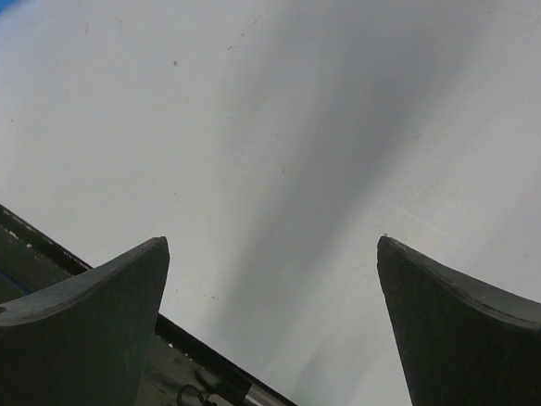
closer one (the surface at 31,222, the surface at 214,179) - the surface at 214,179
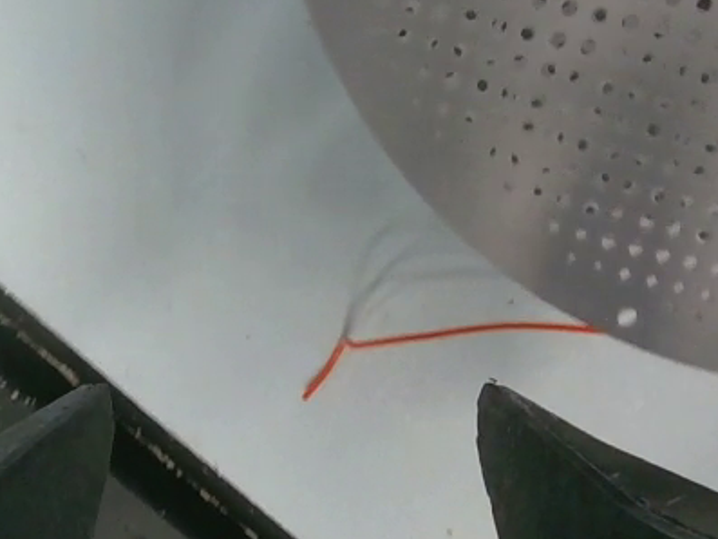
closer one (the surface at 129,120, the surface at 717,6) - the surface at 717,6
